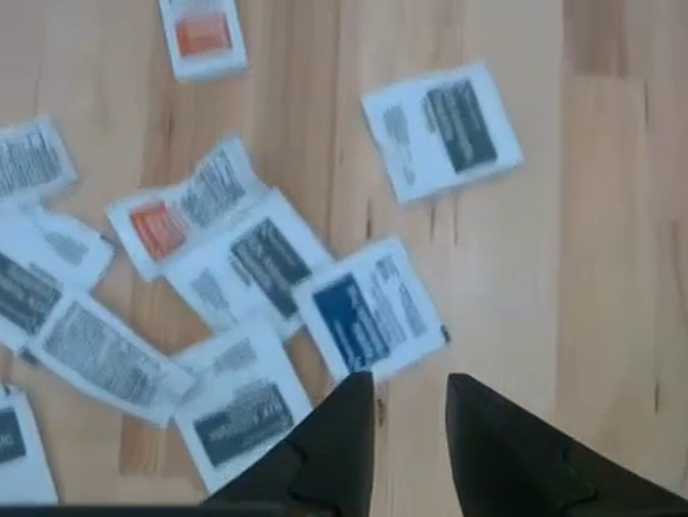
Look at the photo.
### Does the white printed packet at (446, 140) stretch wider than 0.9 inches?
yes

### How far into the scene is the white printed packet at (446, 140), counting from the camera?
The white printed packet at (446, 140) is at a depth of 9.0 inches.

